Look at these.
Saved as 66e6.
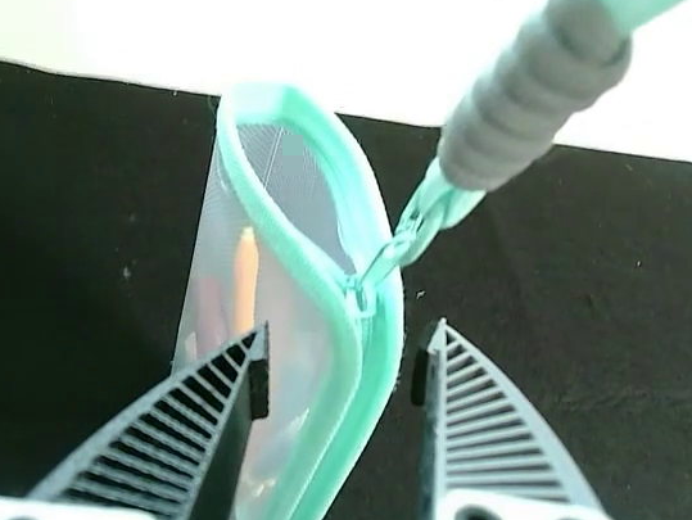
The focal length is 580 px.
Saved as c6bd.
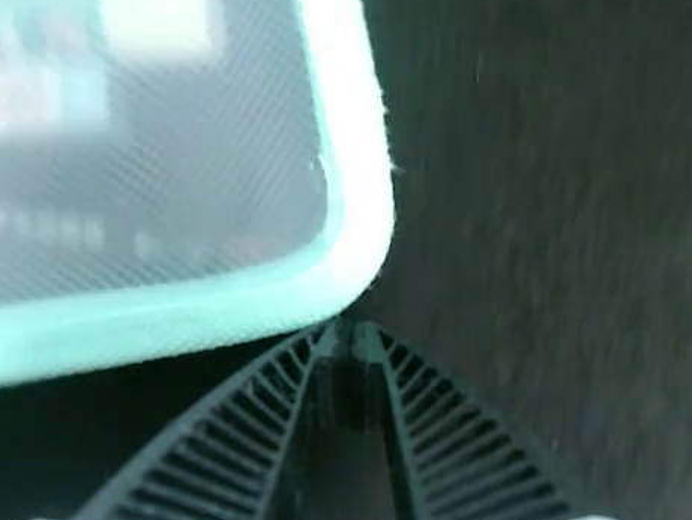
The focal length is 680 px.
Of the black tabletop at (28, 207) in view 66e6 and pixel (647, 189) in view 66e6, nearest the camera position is the black tabletop at (28, 207) in view 66e6.
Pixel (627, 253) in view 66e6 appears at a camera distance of 524 mm.
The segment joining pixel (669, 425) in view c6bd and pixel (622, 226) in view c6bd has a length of 45 mm.
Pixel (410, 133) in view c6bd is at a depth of 161 mm.
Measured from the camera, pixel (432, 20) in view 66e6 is 552 mm away.
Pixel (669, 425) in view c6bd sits 146 mm from the camera.
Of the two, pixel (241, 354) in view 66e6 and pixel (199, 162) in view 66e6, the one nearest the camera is pixel (241, 354) in view 66e6.
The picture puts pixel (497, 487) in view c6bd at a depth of 90 mm.
